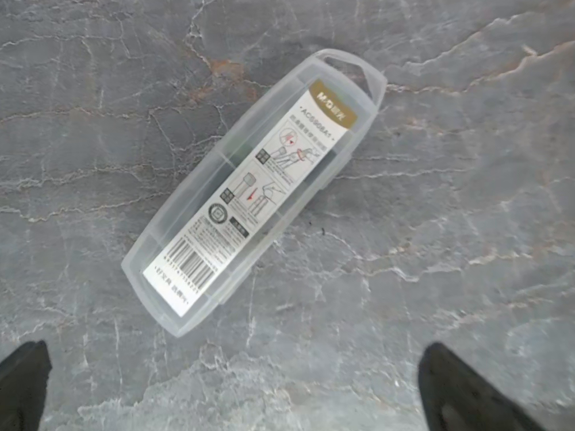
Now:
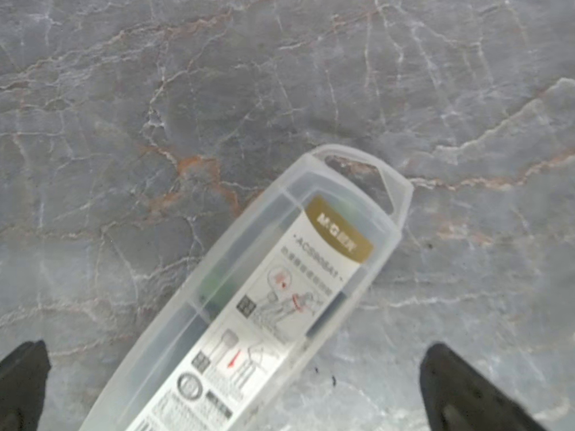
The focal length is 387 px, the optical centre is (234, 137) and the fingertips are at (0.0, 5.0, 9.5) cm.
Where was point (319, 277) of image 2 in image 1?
[317, 137]
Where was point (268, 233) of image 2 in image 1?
[281, 105]
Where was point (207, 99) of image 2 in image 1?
[236, 18]
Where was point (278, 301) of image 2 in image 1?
[286, 154]
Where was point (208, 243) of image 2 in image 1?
[231, 123]
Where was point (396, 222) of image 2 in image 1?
[375, 103]
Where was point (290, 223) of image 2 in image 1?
[297, 99]
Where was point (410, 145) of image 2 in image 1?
[386, 60]
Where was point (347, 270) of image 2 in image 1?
[338, 133]
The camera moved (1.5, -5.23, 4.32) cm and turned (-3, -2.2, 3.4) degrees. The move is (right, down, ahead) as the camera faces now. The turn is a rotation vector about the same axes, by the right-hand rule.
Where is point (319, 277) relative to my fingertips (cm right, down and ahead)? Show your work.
Match in image 1: (317, 137)
Lens distortion: small
Corrected for the turn = (317, 137) rotated by (3, 2.2, -3.4) degrees = (332, 111)
Parallax in y = 111 − 277 = -166 px
Pixels from centre = 111 − 137 = -26 px
Depth = (focal length × move down − pixels from centre × move ahead) ÷ parallax = (387 × (-5.23) − (-26) × 4.32) ÷ (-166) = (-2024.01 − (-112.32)) ÷ (-166) = -1911.69 ÷ (-166) = 11.5 cm
Right of the camera ≈ 2.5 cm
Down from the camera ≈ 3.9 cm
From the fingertips = (right, down, depth) − fingertips = (2.5, 3.9, 11.5) − (0.0, 5.0, 9.5) = (2.5, -1.1, 2.0) cm
Would the fingertips close on that exact spot? no
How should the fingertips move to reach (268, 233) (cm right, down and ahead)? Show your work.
Match in image 1: (281, 105)
Lens distortion: small
Corrected for the turn = (281, 105) rotated by (3, 2.2, -3.4) degrees = (294, 81)
Parallax in y = 81 − 233 = -152 px
Pixels from centre = 81 − 137 = -56 px
Depth = (focal length × move down − pixels from centre × move ahead) ÷ parallax = (387 × (-5.23) − (-56) × 4.32) ÷ (-152) = (-2024.01 − (-241.92)) ÷ (-152) = -1782.09 ÷ (-152) = 11.7 cm
Right of the camera ≈ 1.0 cm
Down from the camera ≈ 2.7 cm
From the fingertips = (right, down, depth) − fingertips = (1.0, 2.7, 11.7) − (0.0, 5.0, 9.5) = (1.0, -2.3, 2.2) cm
Would the fingertips close on that exact spot? no
